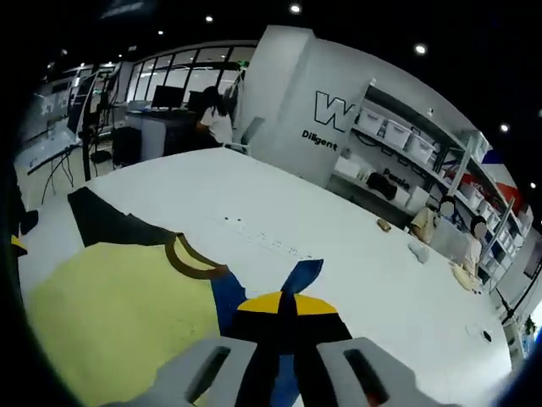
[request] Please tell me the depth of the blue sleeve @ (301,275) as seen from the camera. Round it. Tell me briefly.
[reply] The blue sleeve @ (301,275) sits 5 in from the camera.
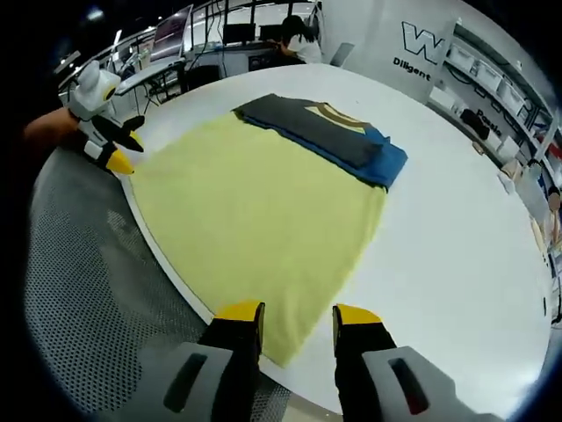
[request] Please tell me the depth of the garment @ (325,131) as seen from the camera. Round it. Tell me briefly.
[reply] The garment @ (325,131) sits 12 in from the camera.
